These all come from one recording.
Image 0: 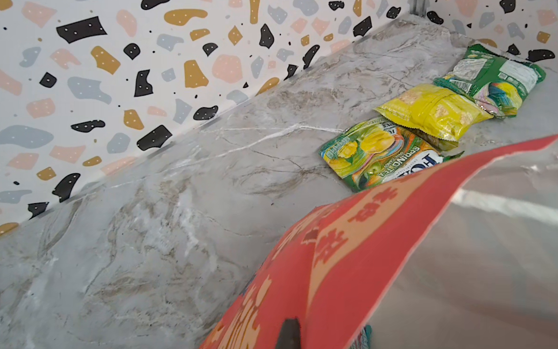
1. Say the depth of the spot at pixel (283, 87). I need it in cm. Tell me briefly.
Somewhere near 61.2cm.
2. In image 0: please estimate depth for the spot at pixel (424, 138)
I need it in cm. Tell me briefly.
It's 44.5cm away.
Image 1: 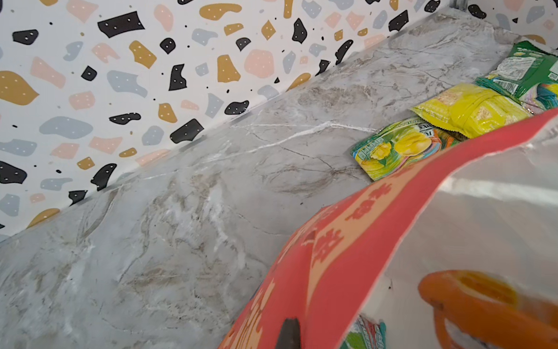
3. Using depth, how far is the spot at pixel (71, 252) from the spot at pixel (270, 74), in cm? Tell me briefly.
40.7cm or so.
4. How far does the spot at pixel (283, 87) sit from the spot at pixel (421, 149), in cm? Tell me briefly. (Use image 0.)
The distance is about 29.6cm.
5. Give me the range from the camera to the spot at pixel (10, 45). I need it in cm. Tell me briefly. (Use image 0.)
The spot at pixel (10, 45) sits about 42.2cm away.
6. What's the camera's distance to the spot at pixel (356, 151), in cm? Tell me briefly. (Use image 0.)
44.7cm from the camera.
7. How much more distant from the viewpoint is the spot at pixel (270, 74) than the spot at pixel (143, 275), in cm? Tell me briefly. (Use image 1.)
That's about 17.4cm.
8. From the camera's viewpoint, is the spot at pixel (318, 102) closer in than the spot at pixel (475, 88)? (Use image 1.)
Nope
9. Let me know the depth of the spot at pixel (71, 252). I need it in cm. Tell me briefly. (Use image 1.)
It's 47.7cm away.
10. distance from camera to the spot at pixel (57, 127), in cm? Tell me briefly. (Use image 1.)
About 49.9cm.
